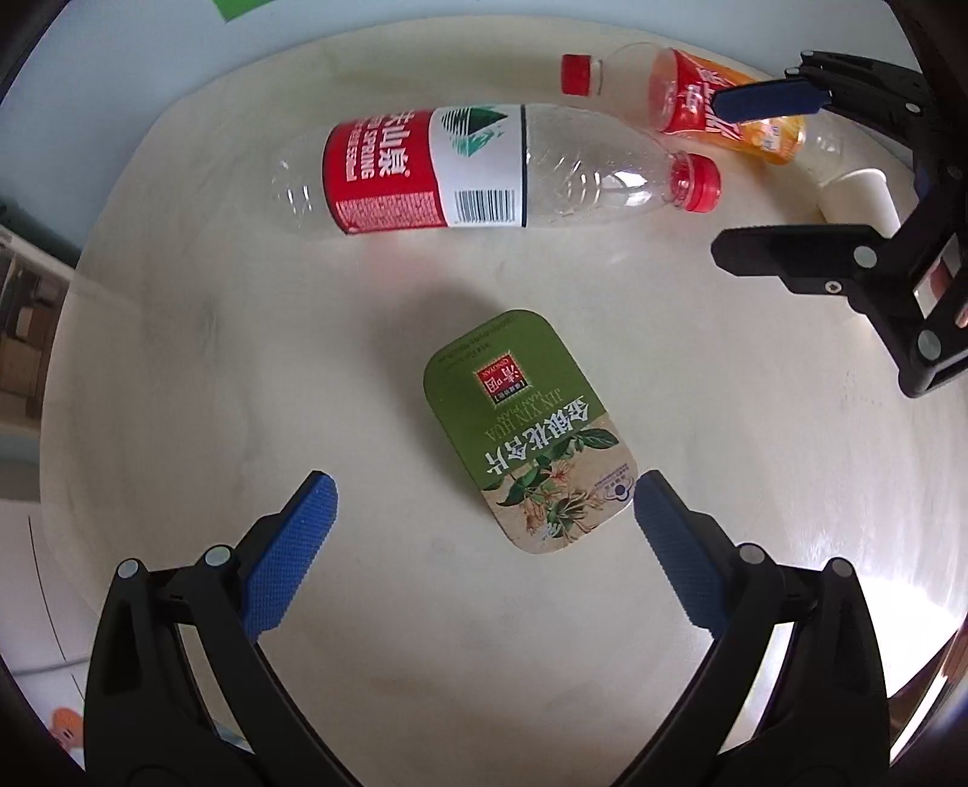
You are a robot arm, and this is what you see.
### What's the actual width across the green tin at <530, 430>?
About 0.060 m.

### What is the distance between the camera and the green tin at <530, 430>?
About 0.145 m.

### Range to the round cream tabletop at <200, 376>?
About 0.191 m.

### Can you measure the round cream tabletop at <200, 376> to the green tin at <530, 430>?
About 0.211 m.

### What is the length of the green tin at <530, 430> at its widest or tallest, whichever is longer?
About 0.097 m.

